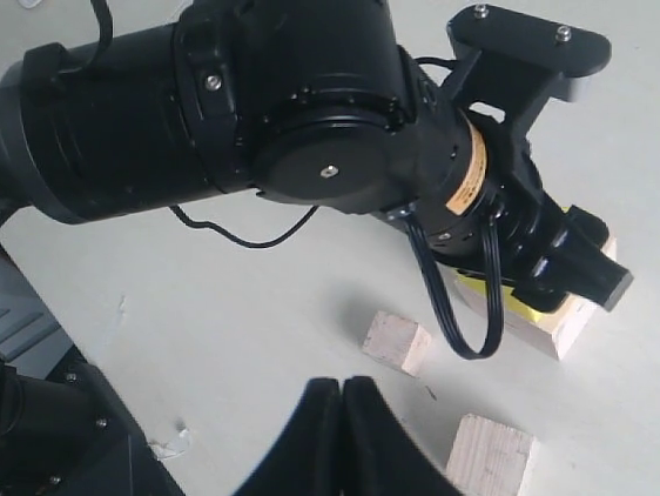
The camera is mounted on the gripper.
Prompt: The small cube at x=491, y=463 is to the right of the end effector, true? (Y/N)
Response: Y

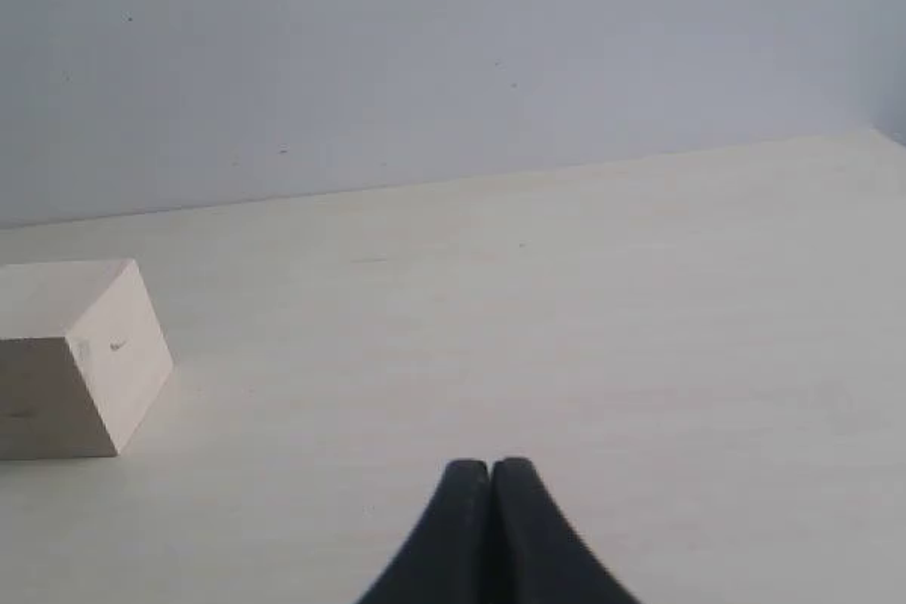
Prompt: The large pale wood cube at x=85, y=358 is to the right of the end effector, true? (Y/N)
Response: N

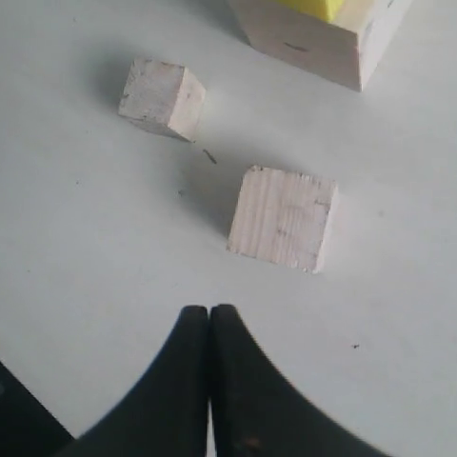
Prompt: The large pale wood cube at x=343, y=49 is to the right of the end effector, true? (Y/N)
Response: Y

